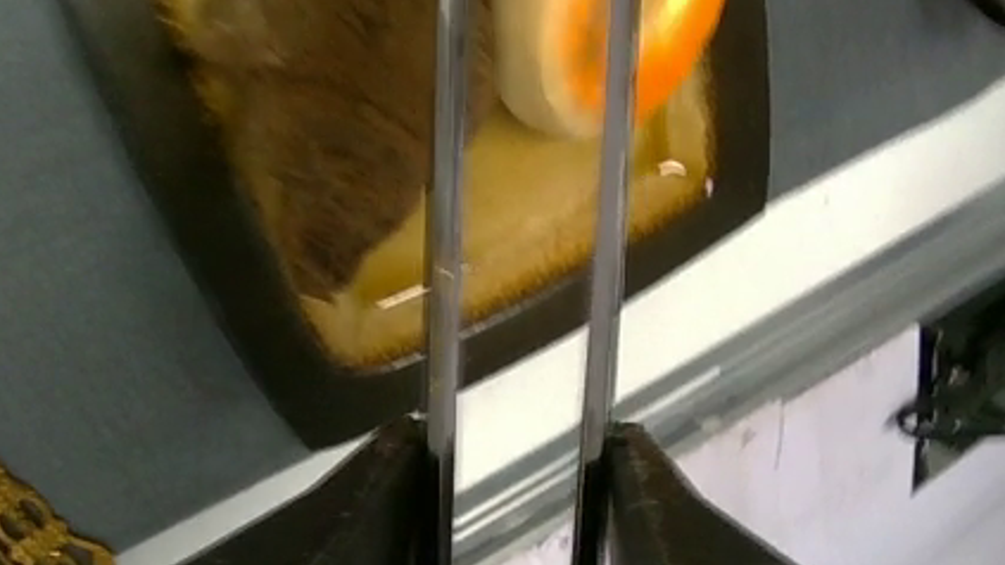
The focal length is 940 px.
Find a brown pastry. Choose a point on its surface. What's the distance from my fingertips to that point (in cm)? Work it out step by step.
Where the fingertips would meet: pixel (516, 441), depth ~ 14.9 cm
Brown pastry: pixel (317, 24), depth ~ 21.3 cm
Ahead = object depth - fingertip depth = 21.3 - 14.9 = 6.4 cm
Right of the fingertips ~ -4.8 cm
Down from the fingertips ~ -8.8 cm
Distance = sqrt(ahead**2 + right**2 + down**2) = sqrt(6.4**2 + (-4.8)**2 + (-8.8)**2) = 11.9 cm
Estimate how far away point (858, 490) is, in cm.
50.7
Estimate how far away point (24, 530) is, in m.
0.276
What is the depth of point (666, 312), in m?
0.382
